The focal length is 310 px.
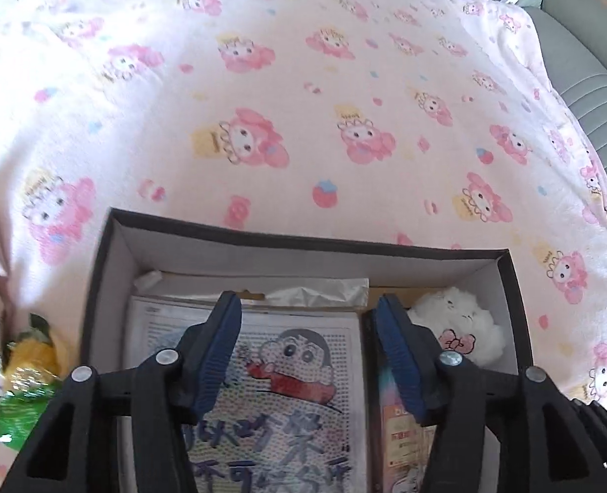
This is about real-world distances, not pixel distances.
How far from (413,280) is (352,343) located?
0.07 meters

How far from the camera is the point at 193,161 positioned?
0.28 meters

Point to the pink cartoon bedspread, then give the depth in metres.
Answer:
(308,96), 0.370 metres

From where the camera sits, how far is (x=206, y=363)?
0.08m

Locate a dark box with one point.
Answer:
[308,239]

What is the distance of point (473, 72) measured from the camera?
52.4 centimetres

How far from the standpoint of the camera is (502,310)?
224 mm

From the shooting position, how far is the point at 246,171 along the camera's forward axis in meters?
0.30

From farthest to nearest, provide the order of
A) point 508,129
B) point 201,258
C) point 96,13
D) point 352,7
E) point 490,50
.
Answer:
point 490,50
point 352,7
point 508,129
point 96,13
point 201,258

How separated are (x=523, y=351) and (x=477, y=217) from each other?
0.717 ft

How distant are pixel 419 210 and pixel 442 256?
0.490 feet

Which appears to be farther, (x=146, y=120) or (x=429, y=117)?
(x=429, y=117)

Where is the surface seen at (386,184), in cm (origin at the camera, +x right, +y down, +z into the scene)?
(9.9, -7.3, 34.7)

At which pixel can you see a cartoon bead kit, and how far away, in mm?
(287,374), 198 mm

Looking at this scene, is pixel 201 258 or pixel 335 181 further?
pixel 335 181

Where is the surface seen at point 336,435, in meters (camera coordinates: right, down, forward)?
(0.024, 0.137, 0.188)

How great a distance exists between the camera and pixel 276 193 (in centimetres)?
29.8

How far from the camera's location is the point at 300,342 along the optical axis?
0.686 feet

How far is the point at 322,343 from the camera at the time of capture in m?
0.21

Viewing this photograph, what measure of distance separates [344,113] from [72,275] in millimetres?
369
